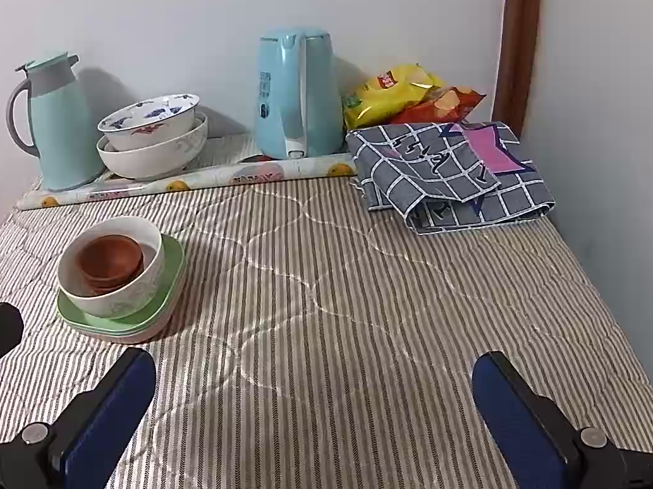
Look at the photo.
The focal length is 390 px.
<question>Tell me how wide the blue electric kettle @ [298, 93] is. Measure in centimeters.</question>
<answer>12.2 centimeters</answer>
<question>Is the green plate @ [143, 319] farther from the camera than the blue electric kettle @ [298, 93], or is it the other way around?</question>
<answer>the blue electric kettle</answer>
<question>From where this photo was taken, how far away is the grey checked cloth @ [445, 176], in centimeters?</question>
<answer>51.1 centimeters</answer>
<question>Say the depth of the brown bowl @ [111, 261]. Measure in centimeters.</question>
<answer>37.5 centimeters</answer>
